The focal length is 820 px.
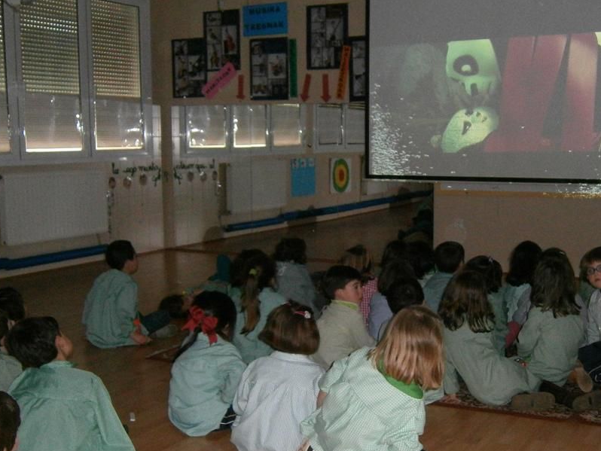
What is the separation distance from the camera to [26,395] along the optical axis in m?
3.07

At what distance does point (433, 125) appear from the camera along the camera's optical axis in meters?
7.53

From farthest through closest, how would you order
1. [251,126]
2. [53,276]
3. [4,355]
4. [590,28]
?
[251,126] → [53,276] → [590,28] → [4,355]

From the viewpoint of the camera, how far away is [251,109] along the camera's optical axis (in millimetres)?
10829

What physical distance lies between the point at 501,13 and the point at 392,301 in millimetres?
3967

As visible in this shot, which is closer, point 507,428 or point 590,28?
point 507,428

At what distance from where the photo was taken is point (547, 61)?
6947 millimetres

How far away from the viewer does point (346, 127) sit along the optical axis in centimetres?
1288

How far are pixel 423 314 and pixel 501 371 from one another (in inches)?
50.1

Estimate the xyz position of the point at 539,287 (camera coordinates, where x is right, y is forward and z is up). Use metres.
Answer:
(1.19, 3.99, -0.31)

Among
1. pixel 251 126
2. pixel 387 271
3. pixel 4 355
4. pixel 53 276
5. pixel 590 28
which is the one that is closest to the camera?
pixel 4 355

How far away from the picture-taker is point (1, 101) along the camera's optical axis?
7810 mm

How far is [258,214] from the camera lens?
11.1 metres

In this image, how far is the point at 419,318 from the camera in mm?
2778

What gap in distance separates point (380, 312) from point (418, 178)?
3458mm

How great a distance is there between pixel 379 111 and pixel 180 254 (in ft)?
9.52

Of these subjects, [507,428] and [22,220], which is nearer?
[507,428]

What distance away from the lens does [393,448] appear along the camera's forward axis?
2.81m

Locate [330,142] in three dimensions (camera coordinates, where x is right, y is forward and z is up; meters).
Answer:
(0.46, 12.54, 1.25)

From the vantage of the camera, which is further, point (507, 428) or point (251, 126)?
point (251, 126)

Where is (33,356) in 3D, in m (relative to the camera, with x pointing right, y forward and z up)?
(-0.96, 3.06, -0.48)

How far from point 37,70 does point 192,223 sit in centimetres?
261

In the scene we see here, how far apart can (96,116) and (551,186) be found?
15.3ft
